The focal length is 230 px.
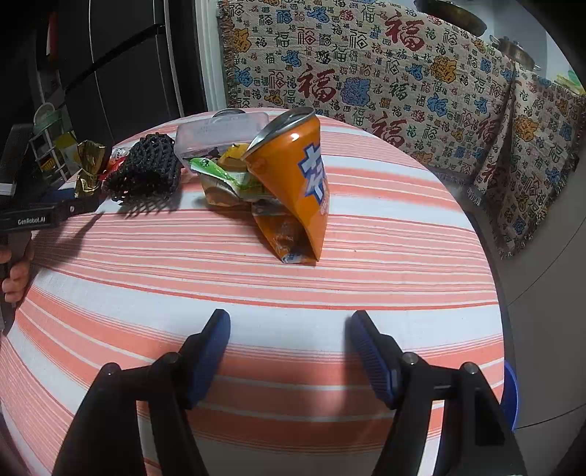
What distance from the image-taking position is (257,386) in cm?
10.0

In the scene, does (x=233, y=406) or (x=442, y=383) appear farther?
(x=233, y=406)

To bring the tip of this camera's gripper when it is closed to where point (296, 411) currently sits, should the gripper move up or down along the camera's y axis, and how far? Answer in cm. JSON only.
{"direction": "down", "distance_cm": 4.1}

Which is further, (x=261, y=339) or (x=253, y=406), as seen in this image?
(x=261, y=339)

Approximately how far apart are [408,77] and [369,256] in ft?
2.20

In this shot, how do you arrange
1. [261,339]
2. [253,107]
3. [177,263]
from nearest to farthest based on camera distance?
[261,339] → [177,263] → [253,107]

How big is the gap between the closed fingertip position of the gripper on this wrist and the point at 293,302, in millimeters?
8

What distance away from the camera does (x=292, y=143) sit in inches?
4.08

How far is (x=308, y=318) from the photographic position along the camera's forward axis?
125mm

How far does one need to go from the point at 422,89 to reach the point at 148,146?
0.73 meters

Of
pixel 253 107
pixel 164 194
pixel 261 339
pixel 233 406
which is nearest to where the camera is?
pixel 233 406

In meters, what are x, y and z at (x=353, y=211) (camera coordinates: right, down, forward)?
(0.056, -0.037, 0.186)

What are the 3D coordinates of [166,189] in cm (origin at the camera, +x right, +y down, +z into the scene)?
(-10.5, -5.5, 16.8)

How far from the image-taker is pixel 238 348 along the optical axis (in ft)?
0.37

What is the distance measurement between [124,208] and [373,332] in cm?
24.9

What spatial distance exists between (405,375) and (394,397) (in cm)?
1.0

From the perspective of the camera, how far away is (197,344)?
0.279 ft

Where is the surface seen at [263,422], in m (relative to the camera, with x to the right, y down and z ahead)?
(-0.012, 0.083, 0.088)

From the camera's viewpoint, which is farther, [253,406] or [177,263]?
[177,263]

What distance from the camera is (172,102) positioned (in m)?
0.61

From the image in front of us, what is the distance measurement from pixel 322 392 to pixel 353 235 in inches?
4.45

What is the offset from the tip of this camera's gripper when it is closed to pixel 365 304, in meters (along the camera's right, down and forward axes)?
(0.046, -0.005, 0.002)

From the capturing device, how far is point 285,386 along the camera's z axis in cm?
10.1

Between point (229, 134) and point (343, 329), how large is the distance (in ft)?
0.56

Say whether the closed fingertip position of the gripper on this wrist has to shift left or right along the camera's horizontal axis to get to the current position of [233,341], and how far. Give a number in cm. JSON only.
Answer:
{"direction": "left", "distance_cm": 3.1}

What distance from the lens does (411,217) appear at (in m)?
0.18

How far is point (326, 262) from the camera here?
0.15 meters
